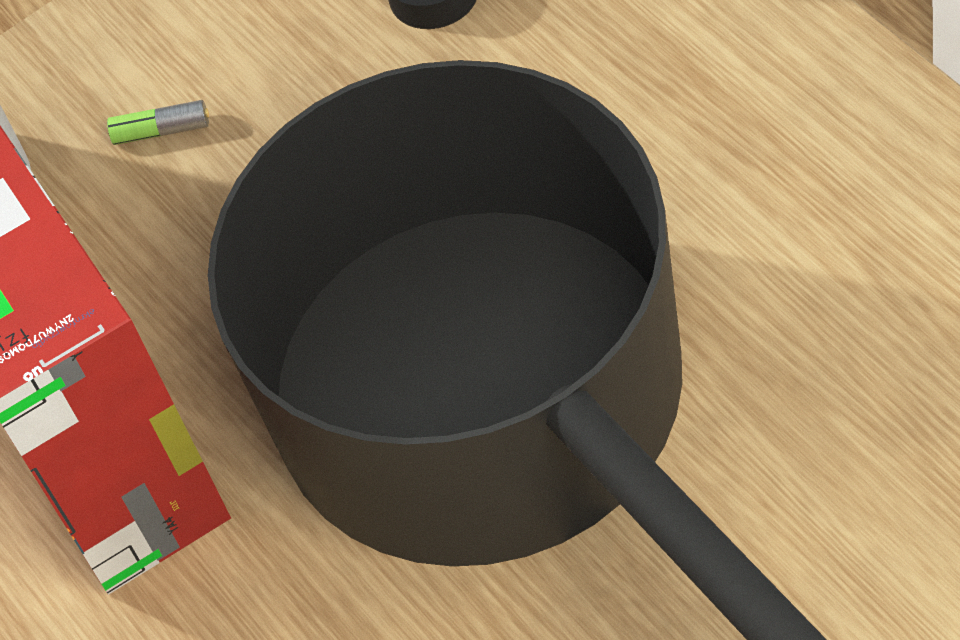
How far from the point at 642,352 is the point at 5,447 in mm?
328

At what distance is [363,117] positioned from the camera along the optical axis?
1126 millimetres

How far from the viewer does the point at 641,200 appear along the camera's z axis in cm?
109.8

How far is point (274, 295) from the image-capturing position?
114.7 cm

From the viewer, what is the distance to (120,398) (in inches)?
40.23

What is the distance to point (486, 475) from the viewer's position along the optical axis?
3.374 feet

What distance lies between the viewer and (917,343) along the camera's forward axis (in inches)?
44.27

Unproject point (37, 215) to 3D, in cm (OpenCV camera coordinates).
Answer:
(-18.5, -4.4, 102.6)

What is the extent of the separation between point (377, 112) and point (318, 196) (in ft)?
0.167

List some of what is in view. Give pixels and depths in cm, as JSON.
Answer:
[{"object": "pot", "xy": [469, 317], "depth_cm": 116.6}]

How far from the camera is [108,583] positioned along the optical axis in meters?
1.112

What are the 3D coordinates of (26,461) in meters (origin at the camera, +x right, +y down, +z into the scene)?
(-0.188, 0.059, 1.017)

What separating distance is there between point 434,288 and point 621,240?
0.307ft

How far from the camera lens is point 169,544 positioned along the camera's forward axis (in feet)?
3.664

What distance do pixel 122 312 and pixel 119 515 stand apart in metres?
0.126

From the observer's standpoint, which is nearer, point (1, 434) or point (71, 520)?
point (71, 520)

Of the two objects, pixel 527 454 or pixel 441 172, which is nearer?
pixel 527 454

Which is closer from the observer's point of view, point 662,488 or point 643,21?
point 662,488
